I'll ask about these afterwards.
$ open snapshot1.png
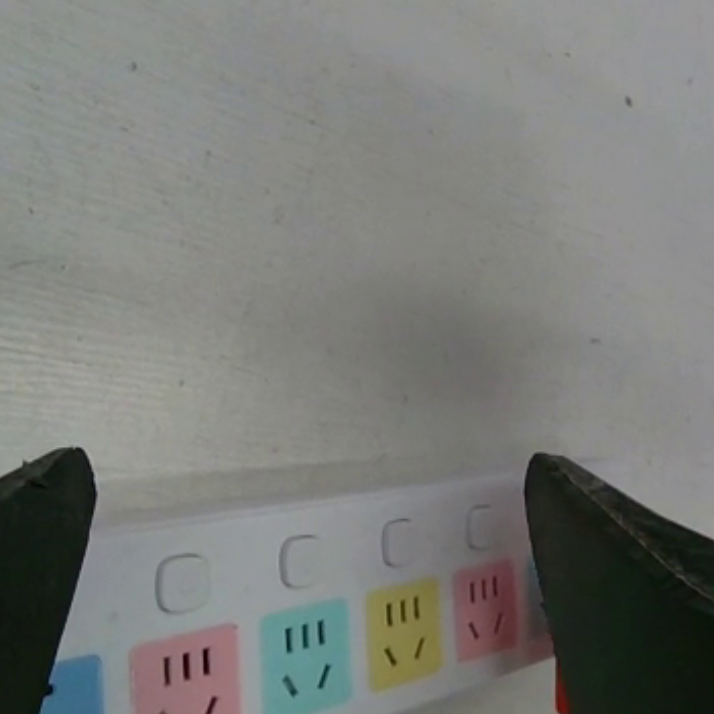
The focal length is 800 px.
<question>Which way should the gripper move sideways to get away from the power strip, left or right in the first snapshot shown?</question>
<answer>right</answer>
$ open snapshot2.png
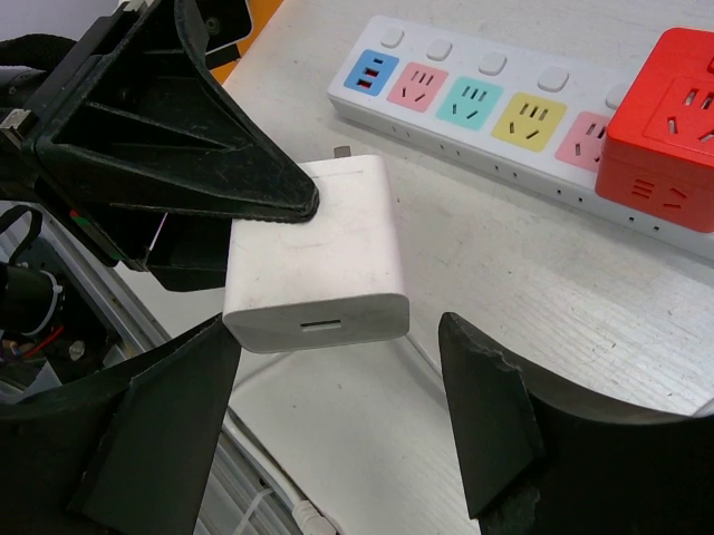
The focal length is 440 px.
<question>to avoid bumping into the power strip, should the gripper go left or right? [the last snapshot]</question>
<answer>left</answer>
